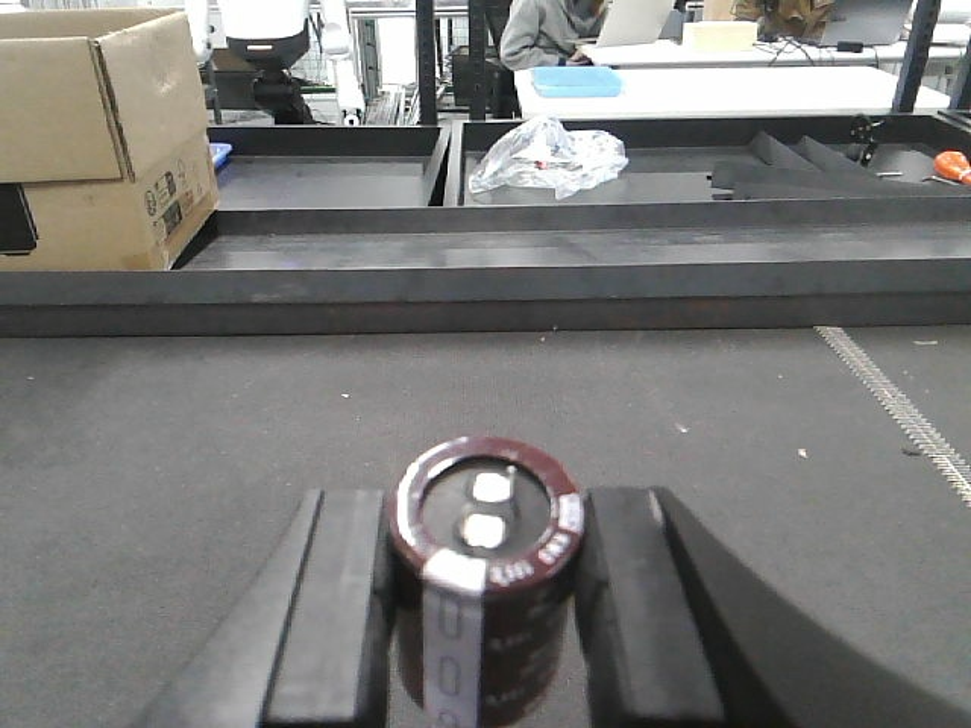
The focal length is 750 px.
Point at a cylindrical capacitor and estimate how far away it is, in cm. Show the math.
Location: (483, 511)
Edge pixels: (399, 582), (571, 582)
Size in pixels = 571 − 399 = 172 px
Physical size ≈ 2.3 cm
Distance from the camera = focal length × physical size ÷ size in pixels = 750 × 2.3 ÷ 172 = 10.0 cm
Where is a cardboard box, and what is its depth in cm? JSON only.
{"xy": [106, 166], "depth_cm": 73.6}
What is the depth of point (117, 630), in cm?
47.7
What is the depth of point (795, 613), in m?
0.088
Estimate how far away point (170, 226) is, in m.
0.847
